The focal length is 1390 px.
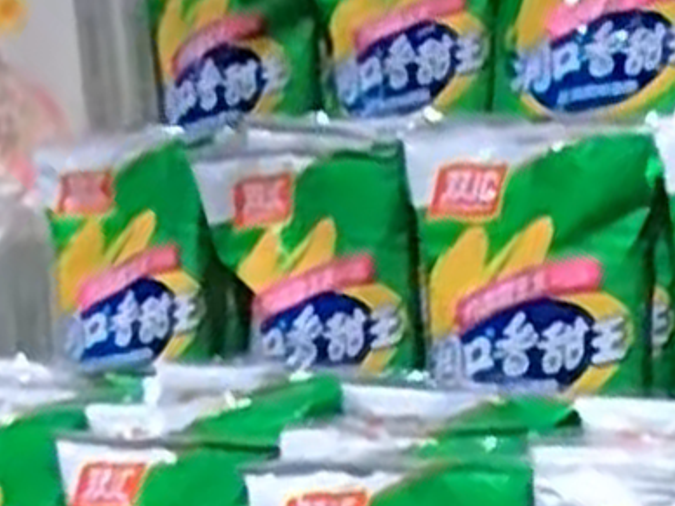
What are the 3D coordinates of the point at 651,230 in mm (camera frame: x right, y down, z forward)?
(119, -9, 526)

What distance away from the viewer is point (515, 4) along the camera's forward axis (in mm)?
650

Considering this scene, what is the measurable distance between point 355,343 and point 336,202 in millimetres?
61

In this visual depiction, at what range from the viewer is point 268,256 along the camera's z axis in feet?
2.001

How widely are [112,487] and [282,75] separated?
250 mm

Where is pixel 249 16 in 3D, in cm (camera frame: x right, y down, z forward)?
(-4.3, -11.7, 70.7)

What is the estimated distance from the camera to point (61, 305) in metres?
0.683

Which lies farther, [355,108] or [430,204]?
[355,108]

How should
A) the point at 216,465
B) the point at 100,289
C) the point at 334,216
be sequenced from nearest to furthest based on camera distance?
1. the point at 216,465
2. the point at 334,216
3. the point at 100,289

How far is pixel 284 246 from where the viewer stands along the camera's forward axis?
1.987ft

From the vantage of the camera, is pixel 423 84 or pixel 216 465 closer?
pixel 216 465

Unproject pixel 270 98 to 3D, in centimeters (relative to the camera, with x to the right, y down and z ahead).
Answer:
(-3.4, -7.8, 71.6)

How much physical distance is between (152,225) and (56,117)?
0.346 feet

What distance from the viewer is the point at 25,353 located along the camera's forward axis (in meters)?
0.689

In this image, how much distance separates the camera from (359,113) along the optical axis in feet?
2.257

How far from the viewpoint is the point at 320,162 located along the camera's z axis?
1.976 feet

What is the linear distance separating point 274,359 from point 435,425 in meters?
0.109

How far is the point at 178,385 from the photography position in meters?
0.621

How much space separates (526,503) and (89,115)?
35.5 cm

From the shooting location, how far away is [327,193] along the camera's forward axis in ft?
1.969

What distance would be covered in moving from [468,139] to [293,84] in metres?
0.178

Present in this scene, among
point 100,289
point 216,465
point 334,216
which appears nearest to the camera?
point 216,465

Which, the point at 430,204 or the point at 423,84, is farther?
the point at 423,84
